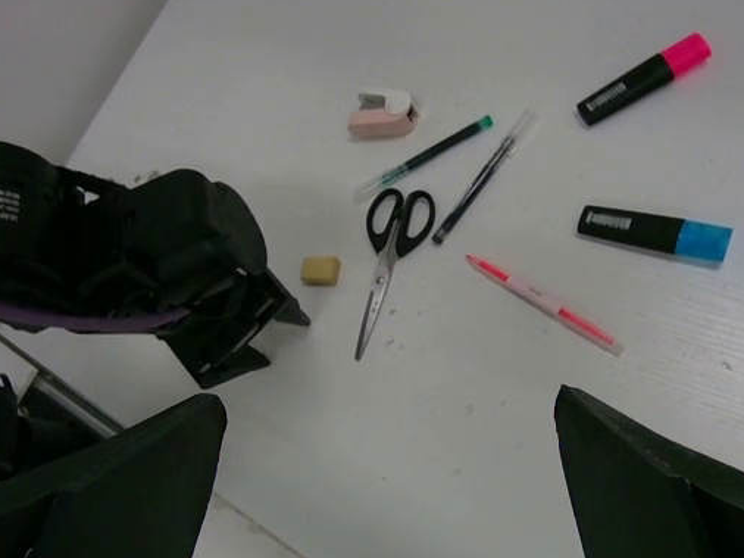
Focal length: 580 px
Q: If this image is rotated 90 degrees clockwise, would the yellow eraser end up below or above the gripper?
A: Above
Q: Is the yellow eraser in the direction the gripper goes when it moves right in the camera image?
A: No
